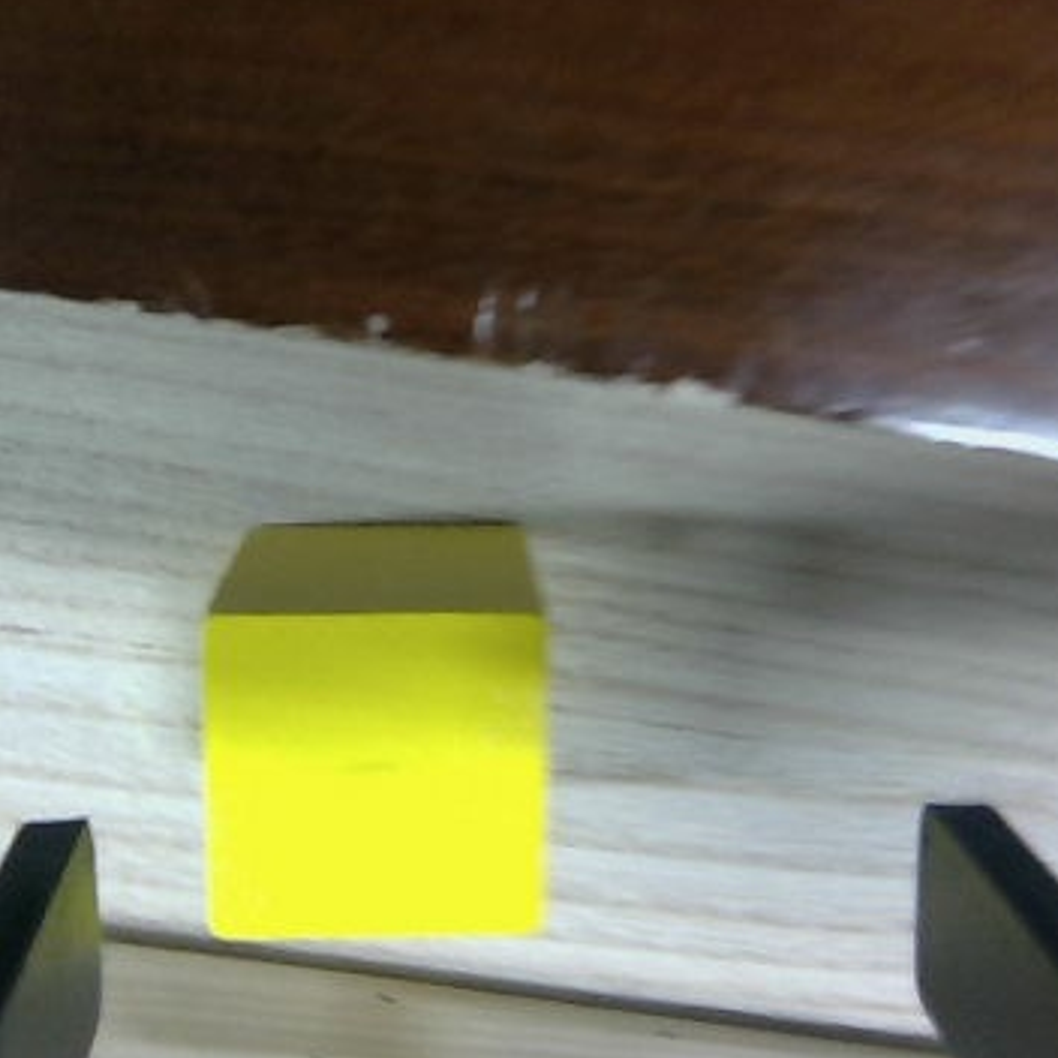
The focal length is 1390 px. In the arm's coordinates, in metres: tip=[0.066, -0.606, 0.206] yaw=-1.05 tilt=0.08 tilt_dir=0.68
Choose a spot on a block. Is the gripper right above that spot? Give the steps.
Block: pixel (377, 656)
Going straight down, the gripper lands at: (482, 734)
Gap right in the picture: about -0.015 m
Gap up in the picture: about 0.012 m
Picture right, in the arm's axes = (cos(yaw), sin(yaw)) = (cos(-1.05), sin(-1.05)) = (0.498, -0.867)
Picture up, in the arm's axes = (-sin(yaw), cos(yaw)) = (0.867, 0.498)
Move = gap right * picture right + gap up * picture up = -0.015 * (0.498, -0.867) + 0.012 * (0.867, 0.498) = (0.003, 0.019) m
New position = tip + move = (0.066, -0.606) + (0.003, 0.019) = (0.069, -0.587) m
Distance to move = sqrt(0.003^2 + 0.019^2) = 0.019 m
Lined up (within 0.02 m)? 0.019 < 0.02, so yes
